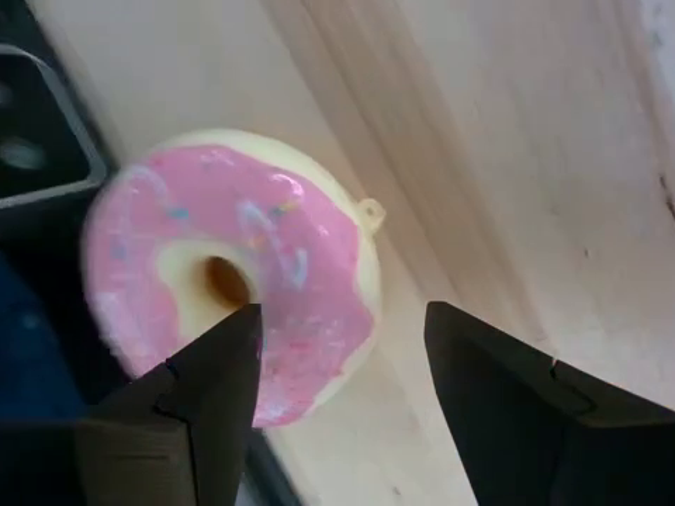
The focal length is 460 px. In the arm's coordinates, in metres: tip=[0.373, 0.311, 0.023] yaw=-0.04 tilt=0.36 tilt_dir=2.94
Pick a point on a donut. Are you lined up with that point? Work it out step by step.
Donut: at (225, 226)
Spot straight below the gripper: (355, 327)
Error right in the image ~ -0.027 m
Error up in the image ~ 0.025 m
Image right, in the arm's axes = (cos(yaw), sin(yaw)) = (cos(-0.04), sin(-0.04)) = (0.999, -0.040)
Image up, in the arm's axes = (-sin(yaw), cos(yaw)) = (0.040, 0.999)
Move = error right * image right + error up * image up = -0.027 * (0.999, -0.040) + 0.025 * (0.040, 0.999) = (-0.026, 0.026) m
Goal = tip + move = (0.373, 0.311) + (-0.026, 0.026) = (0.347, 0.337) m
Length of the move = sqrt((-0.026)**2 + 0.026**2) = 0.037 m
Lined up (within 0.02 m)? 0.037 >= 0.02, so no
